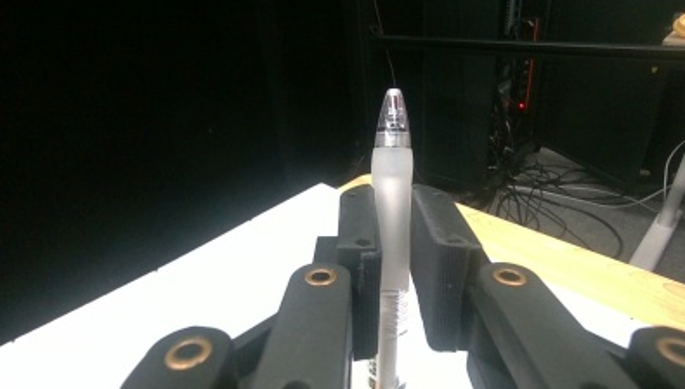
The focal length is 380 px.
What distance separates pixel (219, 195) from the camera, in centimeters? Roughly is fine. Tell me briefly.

The camera sees pixel (219, 195) at a depth of 85 centimeters.

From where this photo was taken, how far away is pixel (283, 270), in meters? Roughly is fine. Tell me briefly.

The depth of pixel (283, 270) is 0.41 meters.

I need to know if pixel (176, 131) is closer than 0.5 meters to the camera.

No.

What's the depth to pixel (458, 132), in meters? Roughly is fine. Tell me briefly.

Pixel (458, 132) has a depth from the camera of 1.55 meters.

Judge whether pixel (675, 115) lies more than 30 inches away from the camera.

Yes.

